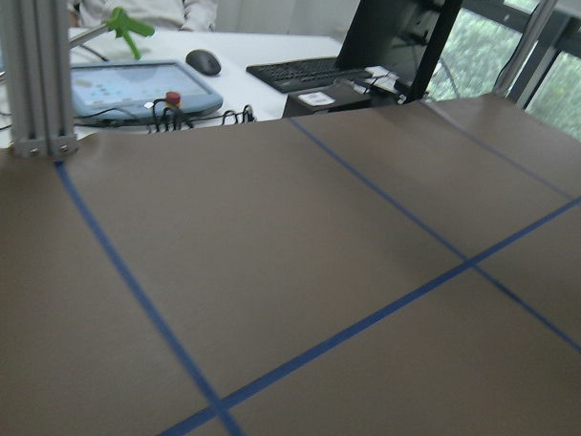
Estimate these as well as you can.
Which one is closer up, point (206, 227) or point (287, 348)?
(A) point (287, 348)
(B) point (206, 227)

A

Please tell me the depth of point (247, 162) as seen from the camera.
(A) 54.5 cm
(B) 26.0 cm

A

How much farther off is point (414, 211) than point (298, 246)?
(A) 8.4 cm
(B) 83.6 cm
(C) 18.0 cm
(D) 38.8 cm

A

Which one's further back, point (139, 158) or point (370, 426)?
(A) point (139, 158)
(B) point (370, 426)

A

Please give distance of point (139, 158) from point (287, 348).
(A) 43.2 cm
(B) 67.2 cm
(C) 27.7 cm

C

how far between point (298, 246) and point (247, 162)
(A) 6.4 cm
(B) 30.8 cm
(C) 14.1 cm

C

